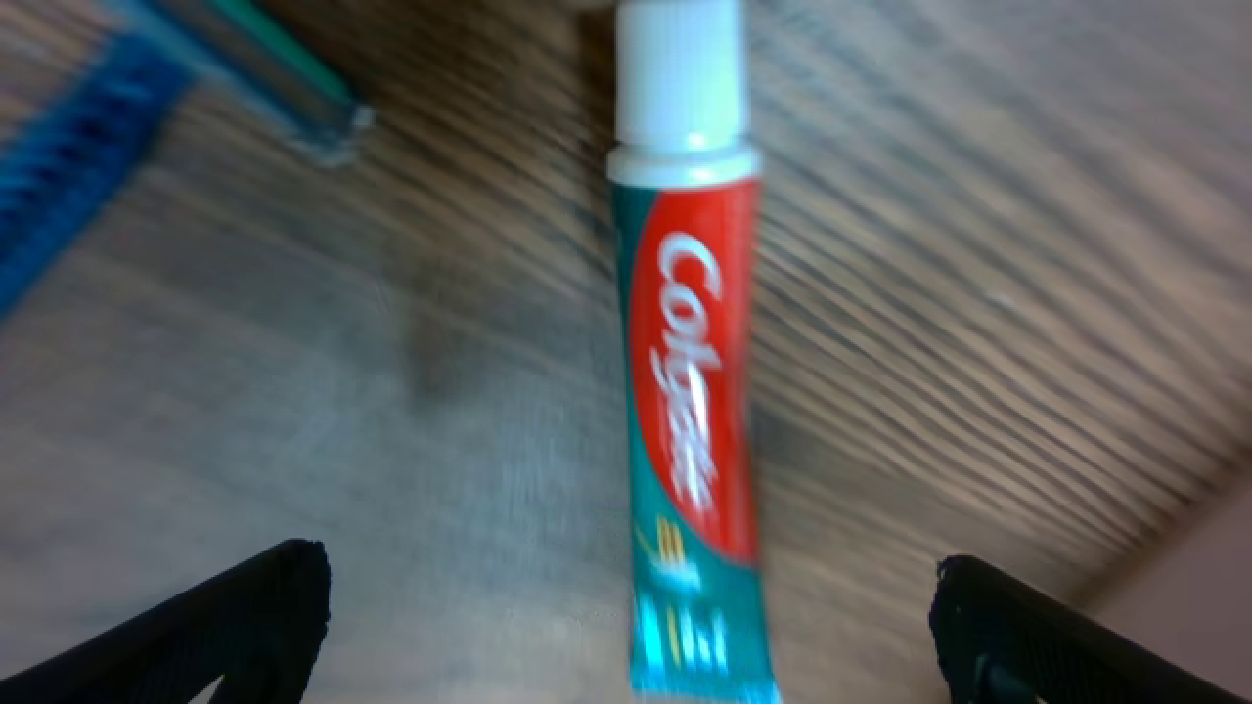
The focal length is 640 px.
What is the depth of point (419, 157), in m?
0.099
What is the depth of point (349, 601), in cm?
13.6
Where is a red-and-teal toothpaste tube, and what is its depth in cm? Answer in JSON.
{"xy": [685, 163], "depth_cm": 8.2}
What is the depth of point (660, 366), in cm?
9.5
